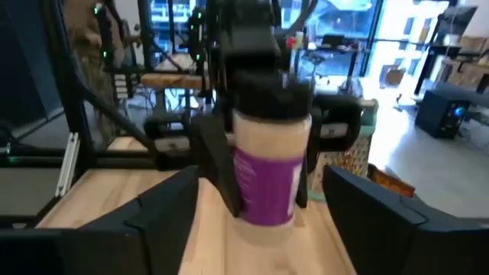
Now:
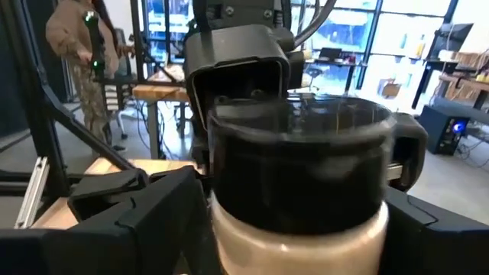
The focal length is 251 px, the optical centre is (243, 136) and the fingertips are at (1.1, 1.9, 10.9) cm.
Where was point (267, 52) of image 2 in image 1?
[268, 45]
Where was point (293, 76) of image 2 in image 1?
[282, 60]
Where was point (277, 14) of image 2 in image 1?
[272, 16]
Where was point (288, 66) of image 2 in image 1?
[280, 53]
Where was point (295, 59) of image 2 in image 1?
[284, 49]
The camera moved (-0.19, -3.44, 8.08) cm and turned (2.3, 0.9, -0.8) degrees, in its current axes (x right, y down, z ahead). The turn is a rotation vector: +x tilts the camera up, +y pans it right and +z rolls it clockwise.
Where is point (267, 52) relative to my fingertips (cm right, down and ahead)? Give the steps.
Same point in image 1: (268, 45)
Lens distortion: small
Corrected for the turn = (268, 45) rotated by (-2.3, -0.9, 0.8) degrees = (265, 57)
Parallax in y = 57 − 52 = 5 px, too small to triangulate
Estimated depth ≈ 12.0 cm
Right of the camera = (x − centre x) × depth / focal length = (267 − 243) × 12.0 / 251 = 1.1 cm
Down from the camera = (y − centre y) × depth / focal length = (52 − 136) × 12.0 / 251 = -4.0 cm
From the fingertips = (right, down, depth) − fingertips = (1.1, -4.0, 12.0) − (1.1, 1.9, 10.9) = (0.0, -5.9, 1.1) cm
Between the fingers? no
